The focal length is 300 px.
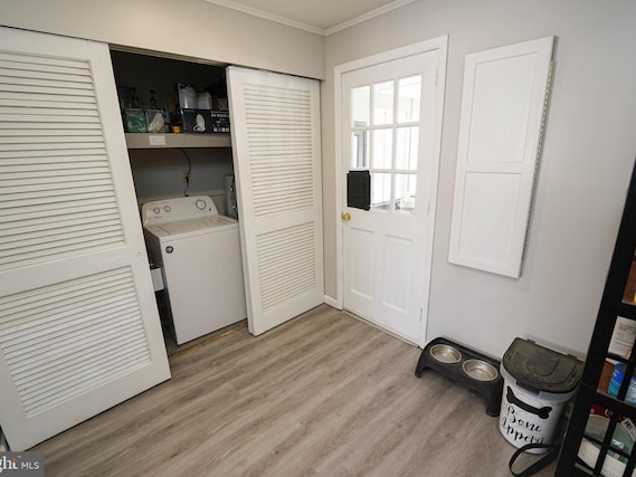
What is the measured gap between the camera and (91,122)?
1551 mm

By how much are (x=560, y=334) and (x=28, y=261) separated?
2.73 m

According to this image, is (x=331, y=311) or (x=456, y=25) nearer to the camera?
(x=456, y=25)

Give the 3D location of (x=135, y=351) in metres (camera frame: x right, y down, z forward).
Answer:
(-1.12, 0.69, 1.87)

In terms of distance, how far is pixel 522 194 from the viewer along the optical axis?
1.56 m

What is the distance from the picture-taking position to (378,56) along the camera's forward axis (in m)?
2.05

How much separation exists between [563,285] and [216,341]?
2.35 m

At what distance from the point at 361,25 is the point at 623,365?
236 cm

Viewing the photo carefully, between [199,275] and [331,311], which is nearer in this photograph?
[199,275]

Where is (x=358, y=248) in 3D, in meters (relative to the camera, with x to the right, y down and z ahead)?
(0.34, 0.09, 2.56)

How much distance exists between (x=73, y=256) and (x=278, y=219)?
1.30m

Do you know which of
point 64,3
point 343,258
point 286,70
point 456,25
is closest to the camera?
point 64,3

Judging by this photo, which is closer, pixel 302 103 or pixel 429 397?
pixel 429 397

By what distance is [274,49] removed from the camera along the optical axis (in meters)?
2.11

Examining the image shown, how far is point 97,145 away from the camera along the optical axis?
158cm

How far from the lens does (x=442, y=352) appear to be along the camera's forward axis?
78.2 inches

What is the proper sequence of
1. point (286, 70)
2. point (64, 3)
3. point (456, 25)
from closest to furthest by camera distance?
point (64, 3)
point (456, 25)
point (286, 70)

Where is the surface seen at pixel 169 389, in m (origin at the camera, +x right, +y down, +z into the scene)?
(-0.96, 0.98, 1.97)

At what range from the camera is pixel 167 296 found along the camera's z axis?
226 centimetres

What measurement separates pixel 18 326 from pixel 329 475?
1.66 metres

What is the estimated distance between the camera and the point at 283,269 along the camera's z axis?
8.46ft

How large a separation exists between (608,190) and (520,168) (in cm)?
37

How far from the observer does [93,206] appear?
161 cm
